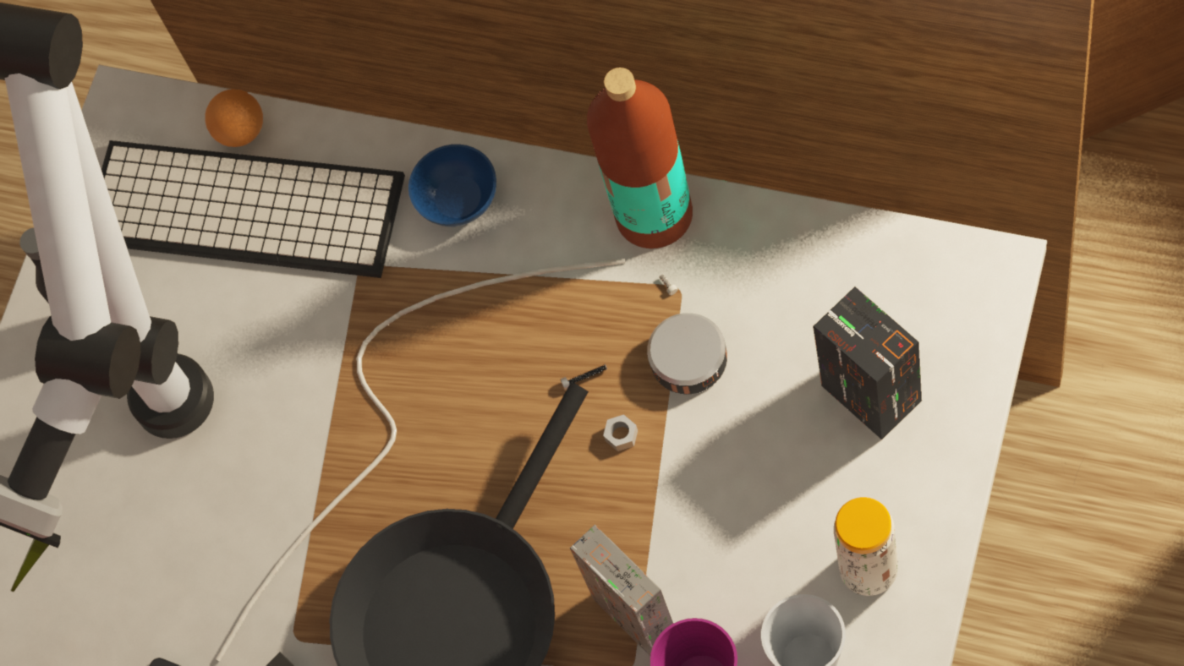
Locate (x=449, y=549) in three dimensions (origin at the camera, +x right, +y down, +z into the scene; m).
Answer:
(-0.153, 0.233, 2.757)

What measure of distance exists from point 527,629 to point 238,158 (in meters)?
0.67

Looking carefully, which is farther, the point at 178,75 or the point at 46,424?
the point at 178,75

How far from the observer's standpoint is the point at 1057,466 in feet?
11.53

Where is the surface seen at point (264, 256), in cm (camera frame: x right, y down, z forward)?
(-37.2, -8.7, 291.5)

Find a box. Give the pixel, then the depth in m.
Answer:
(868, 363), 2.601 m

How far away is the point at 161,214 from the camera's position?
116.20 inches

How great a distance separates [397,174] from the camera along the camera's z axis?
9.624 ft

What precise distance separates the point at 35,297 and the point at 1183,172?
1.65 meters

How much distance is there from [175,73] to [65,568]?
1.32 m

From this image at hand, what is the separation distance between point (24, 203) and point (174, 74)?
0.30 m

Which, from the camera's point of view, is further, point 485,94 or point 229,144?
point 485,94

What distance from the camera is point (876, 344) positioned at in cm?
260.8

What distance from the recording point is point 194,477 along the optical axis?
2.84m

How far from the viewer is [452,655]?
2.71 meters

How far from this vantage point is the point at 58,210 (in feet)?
7.80

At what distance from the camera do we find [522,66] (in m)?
3.08

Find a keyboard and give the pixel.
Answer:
[253,208]

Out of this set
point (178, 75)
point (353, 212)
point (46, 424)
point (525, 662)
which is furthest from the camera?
point (178, 75)
